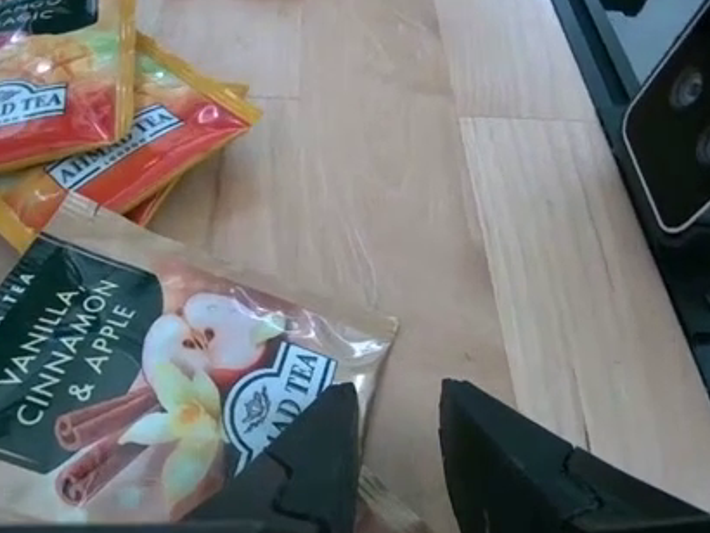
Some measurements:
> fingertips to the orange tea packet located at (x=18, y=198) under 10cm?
Yes
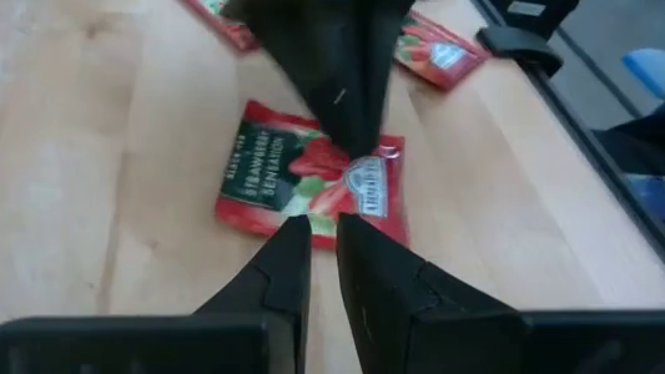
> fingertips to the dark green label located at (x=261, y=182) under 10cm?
Yes
